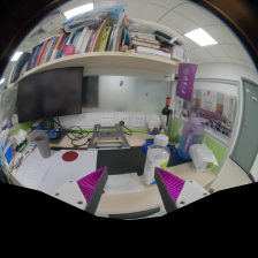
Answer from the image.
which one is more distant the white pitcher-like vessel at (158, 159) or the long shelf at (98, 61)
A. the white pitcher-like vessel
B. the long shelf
B
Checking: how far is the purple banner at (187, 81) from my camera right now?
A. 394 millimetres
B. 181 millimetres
A
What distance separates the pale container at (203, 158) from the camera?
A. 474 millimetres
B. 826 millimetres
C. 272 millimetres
C
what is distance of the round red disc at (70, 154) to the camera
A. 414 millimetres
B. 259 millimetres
A
